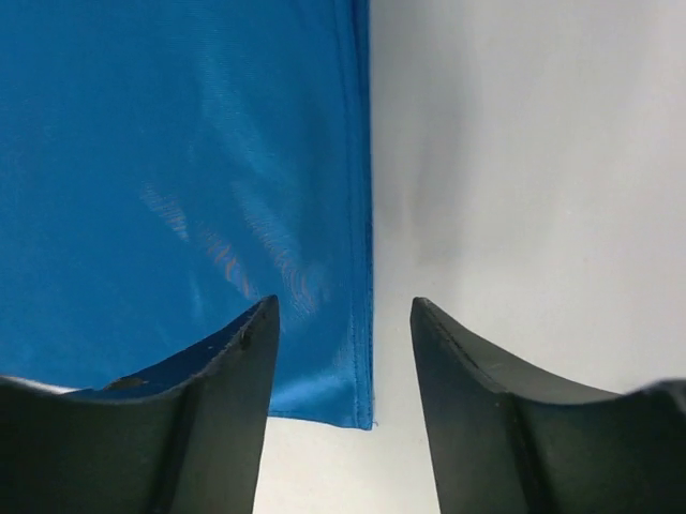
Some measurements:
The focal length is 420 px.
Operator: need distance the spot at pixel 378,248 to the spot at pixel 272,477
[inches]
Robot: 7.4 inches
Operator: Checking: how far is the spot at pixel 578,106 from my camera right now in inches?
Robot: 5.1 inches
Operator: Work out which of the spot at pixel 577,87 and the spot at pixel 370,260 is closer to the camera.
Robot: the spot at pixel 577,87
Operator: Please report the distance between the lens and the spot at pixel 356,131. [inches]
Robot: 5.9 inches
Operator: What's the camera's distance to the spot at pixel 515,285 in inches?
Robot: 6.4 inches
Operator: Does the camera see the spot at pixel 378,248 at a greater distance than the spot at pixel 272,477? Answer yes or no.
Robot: no
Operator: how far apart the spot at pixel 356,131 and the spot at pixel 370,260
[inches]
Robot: 2.1 inches
